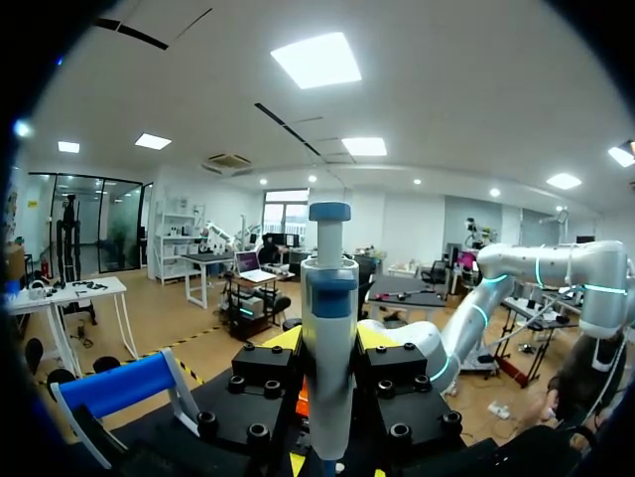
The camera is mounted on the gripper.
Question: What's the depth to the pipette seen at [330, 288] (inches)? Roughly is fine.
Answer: 3 in

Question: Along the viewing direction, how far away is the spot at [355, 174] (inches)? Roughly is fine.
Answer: 163 in

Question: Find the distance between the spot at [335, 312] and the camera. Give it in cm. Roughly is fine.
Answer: 8 cm

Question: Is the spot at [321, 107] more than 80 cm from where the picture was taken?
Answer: yes

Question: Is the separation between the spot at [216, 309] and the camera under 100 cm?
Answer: no

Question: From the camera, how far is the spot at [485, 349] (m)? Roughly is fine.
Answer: 1.74 m

